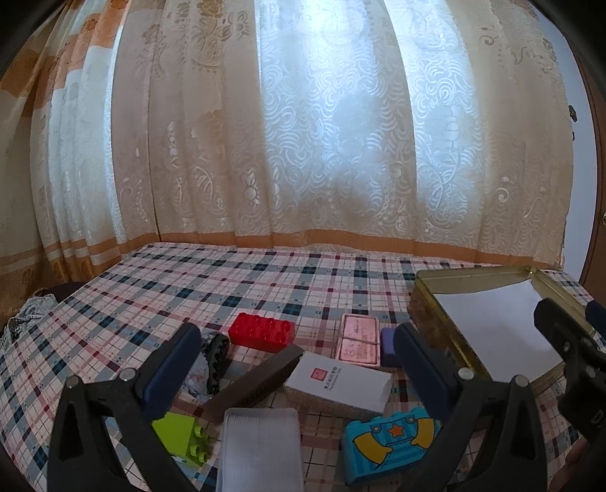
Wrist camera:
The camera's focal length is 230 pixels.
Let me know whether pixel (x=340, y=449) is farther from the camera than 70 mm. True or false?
true
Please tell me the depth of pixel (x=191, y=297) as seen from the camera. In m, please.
Somewhere near 0.311 m.
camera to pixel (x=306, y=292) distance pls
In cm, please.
Maybe 32.2 cm.
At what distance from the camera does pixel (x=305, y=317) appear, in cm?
About 27.3 cm.
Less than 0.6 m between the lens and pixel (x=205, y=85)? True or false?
true
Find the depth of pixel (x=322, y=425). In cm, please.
Estimated at 14.4 cm.
